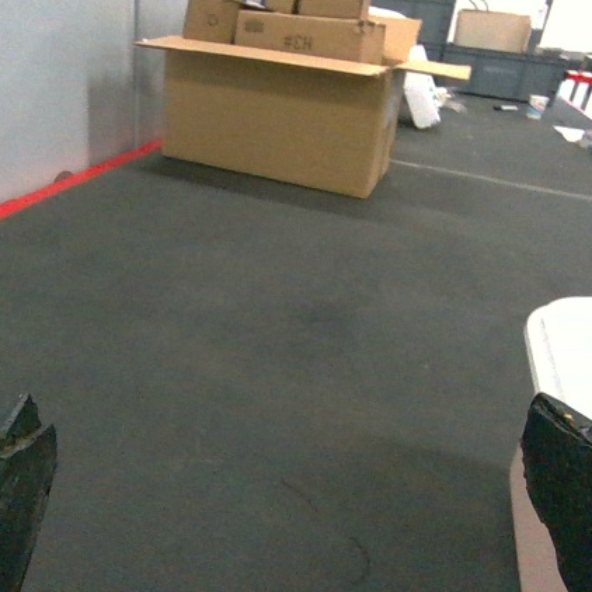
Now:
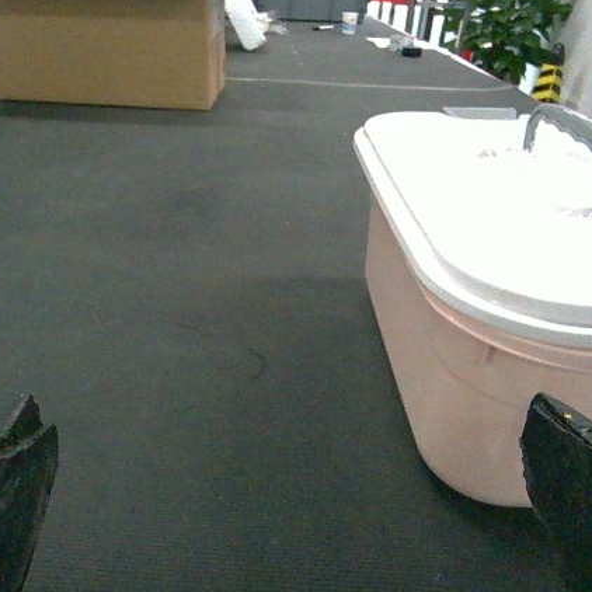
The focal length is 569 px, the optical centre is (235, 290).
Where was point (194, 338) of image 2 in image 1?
[295, 506]
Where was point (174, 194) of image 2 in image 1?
[310, 301]
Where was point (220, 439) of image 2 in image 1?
out of view
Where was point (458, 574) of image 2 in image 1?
out of view
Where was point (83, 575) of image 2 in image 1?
out of view
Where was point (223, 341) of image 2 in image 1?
[327, 519]
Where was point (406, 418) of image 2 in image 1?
out of view
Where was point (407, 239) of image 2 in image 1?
hidden
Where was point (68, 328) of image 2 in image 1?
[167, 458]
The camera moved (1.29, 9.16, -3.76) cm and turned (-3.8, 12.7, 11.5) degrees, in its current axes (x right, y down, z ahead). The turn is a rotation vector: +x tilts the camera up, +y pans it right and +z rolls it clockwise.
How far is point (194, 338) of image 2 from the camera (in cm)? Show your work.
Match in image 1: (295, 506)
Lens distortion: small
With the camera's turn undone = (295, 506) rotated by (3.8, -12.7, -11.5) degrees = (206, 459)
Parallax in y = 459 - 338 = 121 px
Pixels from centre = 459 - 290 = 169 px
Depth = (focal length * move down - pixels from centre * move ahead) / parallax = (569 * 9.16 - 169 * (-3.76)) / 121 = (5212.04 - (-635.44)) / 121 = 5847.48 / 121 = 48.3 cm
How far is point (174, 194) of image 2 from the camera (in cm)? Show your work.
Match in image 1: (310, 301)
Lens distortion: small
With the camera's turn undone = (310, 301) rotated by (3.8, -12.7, -11.5) degrees = (181, 261)
Parallax in y = 261 - 194 = 67 px
Pixels from centre = 261 - 290 = -29 px
Depth = (focal length * move down - pixels from centre * move ahead) / parallax = (569 * 9.16 - (-29) * (-3.76)) / 67 = (5212.04 - 109.04) / 67 = 5103 / 67 = 76.2 cm
